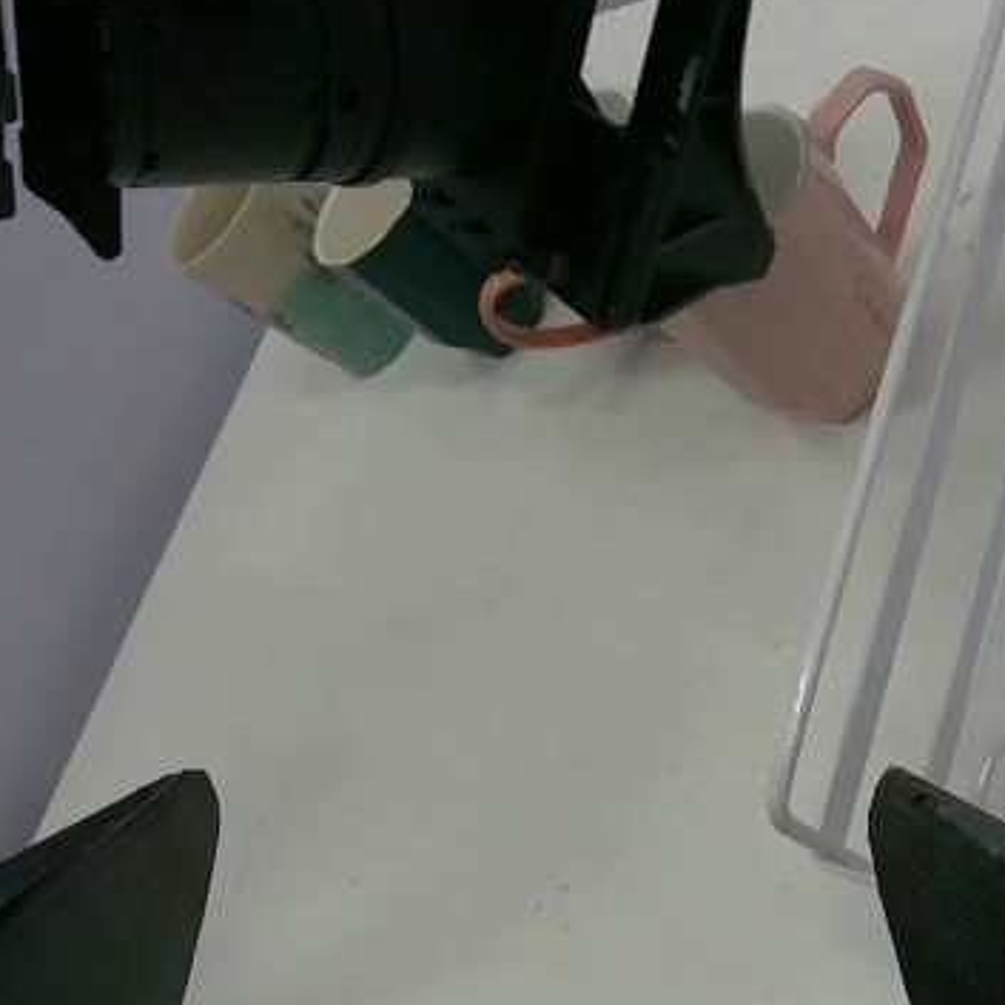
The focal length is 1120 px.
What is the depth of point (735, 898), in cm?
41.4
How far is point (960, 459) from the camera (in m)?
0.421
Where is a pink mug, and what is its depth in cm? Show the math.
Location: (798, 337)
Edge pixels: (753, 398), (882, 73)
Size in pixels = sqrt((882 - 753)^2 + (398 - 73)^2) = 350 px
True size ≈ 12.2 cm
Depth = focal length * true size / size in pixels = 1120 * 12.2 / 350 = 39.0 cm
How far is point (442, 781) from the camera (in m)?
0.541
